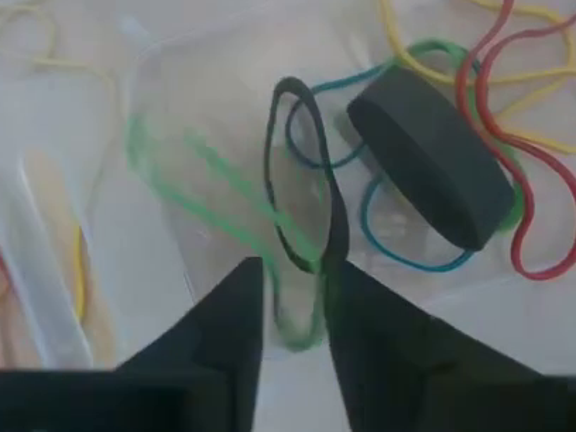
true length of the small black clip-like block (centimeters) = 5.7
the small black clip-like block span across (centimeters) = 2.7
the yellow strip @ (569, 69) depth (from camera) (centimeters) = 15.2
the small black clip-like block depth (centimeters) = 13.2
